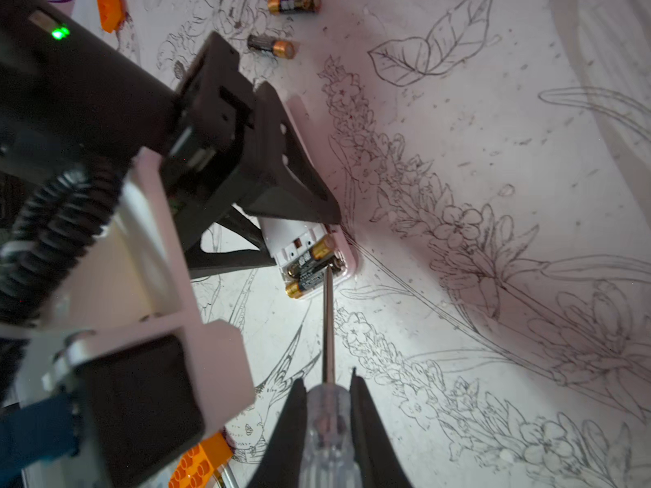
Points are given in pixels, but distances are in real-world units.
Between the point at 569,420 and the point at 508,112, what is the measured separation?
5.33 inches

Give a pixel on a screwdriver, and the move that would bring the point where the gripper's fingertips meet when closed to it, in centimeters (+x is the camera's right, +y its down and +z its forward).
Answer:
(327,422), offset (0.1, -0.4, -2.2)

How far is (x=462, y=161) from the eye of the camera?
0.470ft

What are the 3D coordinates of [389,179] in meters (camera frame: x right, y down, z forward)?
(0.038, -0.036, 0.163)

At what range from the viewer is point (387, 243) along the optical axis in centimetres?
16.5

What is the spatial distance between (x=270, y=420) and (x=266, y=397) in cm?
1.6

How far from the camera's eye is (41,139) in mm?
87

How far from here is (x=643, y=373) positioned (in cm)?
11.1

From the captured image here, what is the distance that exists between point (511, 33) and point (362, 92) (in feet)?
0.26

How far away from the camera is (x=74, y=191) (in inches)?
3.08

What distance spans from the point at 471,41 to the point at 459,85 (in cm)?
2.1

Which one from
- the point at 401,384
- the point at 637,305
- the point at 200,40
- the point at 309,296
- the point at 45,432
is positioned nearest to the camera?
the point at 45,432

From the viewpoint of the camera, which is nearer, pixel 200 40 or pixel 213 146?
pixel 213 146

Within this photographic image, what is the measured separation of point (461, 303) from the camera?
145 millimetres

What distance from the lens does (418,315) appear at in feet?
0.51

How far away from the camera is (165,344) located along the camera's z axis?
0.263 feet

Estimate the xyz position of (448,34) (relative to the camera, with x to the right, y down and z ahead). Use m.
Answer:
(0.067, -0.106, 0.146)

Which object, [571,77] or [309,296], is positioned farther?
[309,296]
